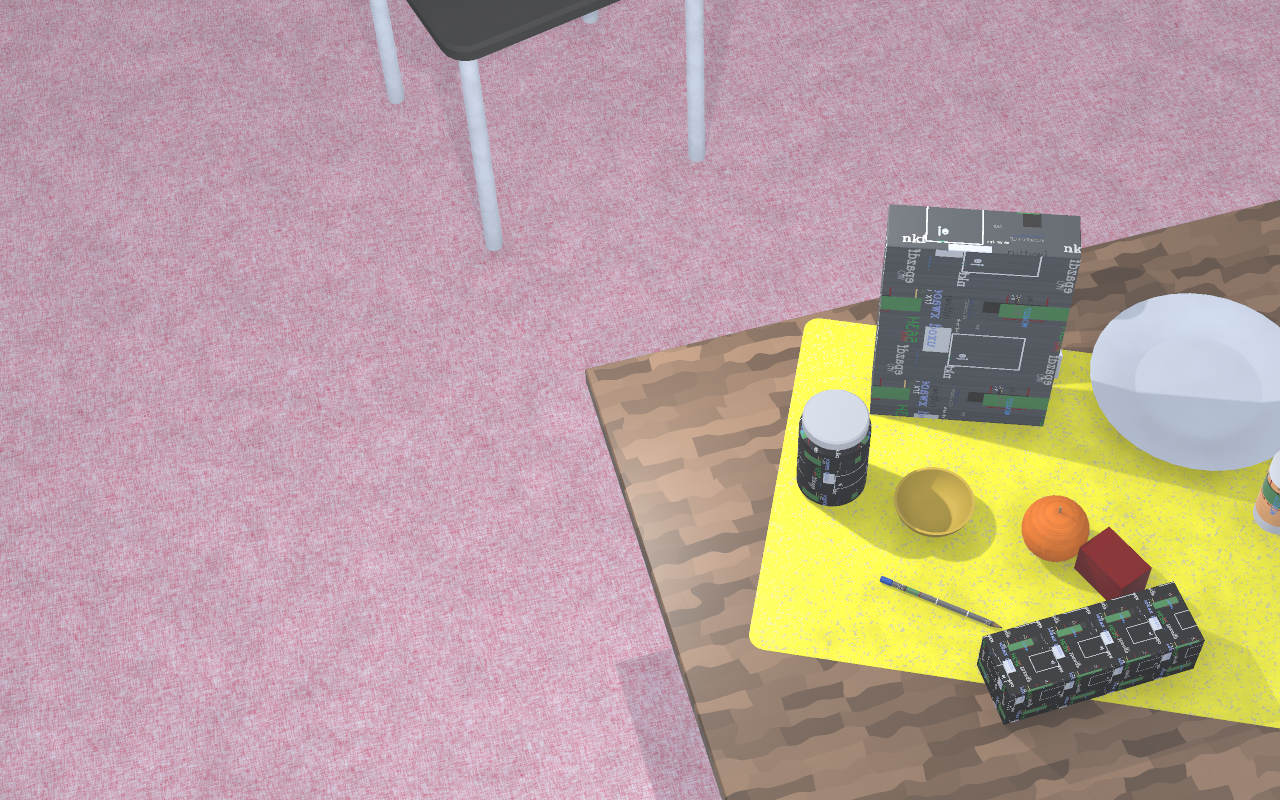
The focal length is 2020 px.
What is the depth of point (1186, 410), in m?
2.265
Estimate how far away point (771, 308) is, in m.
3.205
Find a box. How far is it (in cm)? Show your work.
Location: (972, 313)
Endpoints: (879, 308), (1066, 321)
Apparent span = sqrt((1066 - 879)^2 + (321 - 308)^2) = 187 px
Actual span: about 19.3 cm
Depth = focal length * actual span / apparent span = 2020 * 19.3 / 187 = 208.5 cm
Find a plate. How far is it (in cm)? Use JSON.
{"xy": [1192, 380], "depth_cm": 228.8}
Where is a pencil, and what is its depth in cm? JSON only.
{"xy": [938, 602], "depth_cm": 213.2}
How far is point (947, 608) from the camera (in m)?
2.130
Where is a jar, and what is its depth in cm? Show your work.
Location: (833, 447)
Endpoints: (798, 444), (868, 450)
Apparent span = sqrt((868 - 798)^2 + (450 - 444)^2) = 70 px
Actual span: about 7.3 cm
Depth = focal length * actual span / apparent span = 2020 * 7.3 / 70 = 210.7 cm
